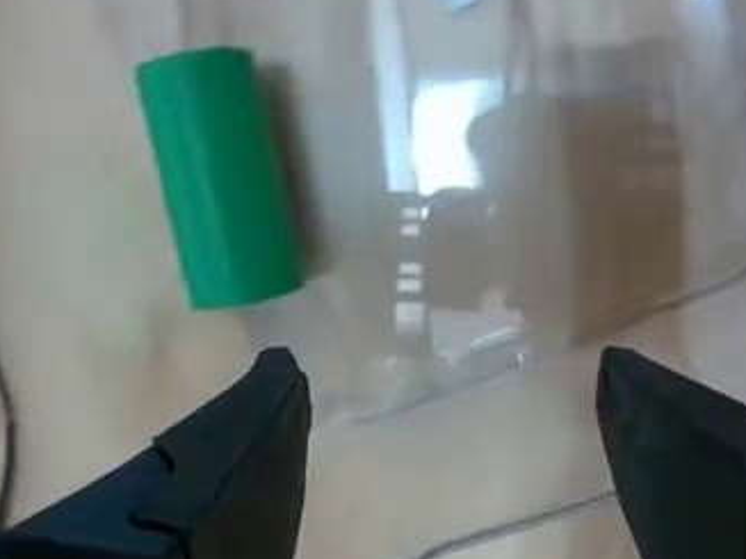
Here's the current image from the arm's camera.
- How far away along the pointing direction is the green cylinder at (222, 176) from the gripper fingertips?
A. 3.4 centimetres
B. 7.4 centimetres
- B
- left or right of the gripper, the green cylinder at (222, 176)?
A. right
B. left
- B
